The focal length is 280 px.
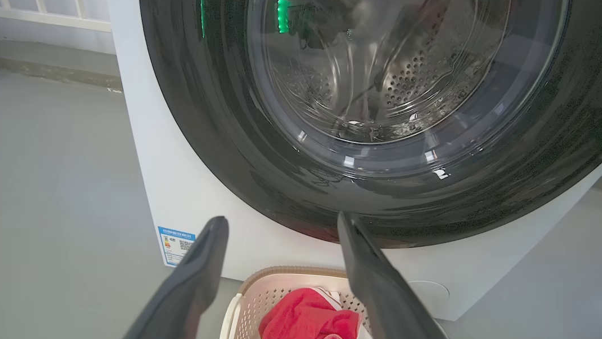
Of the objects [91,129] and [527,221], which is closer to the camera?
[527,221]

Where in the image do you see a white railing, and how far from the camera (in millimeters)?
[11,12], 844 millimeters

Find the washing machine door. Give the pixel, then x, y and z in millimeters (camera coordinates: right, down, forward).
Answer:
[200,116], at (-104, -54, 284)

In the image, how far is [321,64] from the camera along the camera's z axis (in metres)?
0.308

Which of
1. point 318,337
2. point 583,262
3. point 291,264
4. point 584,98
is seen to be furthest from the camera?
point 583,262

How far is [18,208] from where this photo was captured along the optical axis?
51.9cm

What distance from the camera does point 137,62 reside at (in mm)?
268

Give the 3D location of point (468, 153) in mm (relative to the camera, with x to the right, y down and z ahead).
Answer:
(188, -18, 315)

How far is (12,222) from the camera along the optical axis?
495 mm

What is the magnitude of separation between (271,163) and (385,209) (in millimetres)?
149

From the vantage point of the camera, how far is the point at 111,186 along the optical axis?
24.06 inches

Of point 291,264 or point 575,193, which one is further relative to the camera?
point 291,264

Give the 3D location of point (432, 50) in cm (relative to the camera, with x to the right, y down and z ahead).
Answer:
(13.5, -12.3, 28.8)

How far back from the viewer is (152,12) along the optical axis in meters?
0.223

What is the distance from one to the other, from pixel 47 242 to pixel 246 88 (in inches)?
20.13

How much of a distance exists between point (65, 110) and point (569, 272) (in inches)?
58.16

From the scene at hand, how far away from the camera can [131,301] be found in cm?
44.2

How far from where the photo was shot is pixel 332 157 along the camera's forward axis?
1.165 ft

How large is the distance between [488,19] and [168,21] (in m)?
0.290
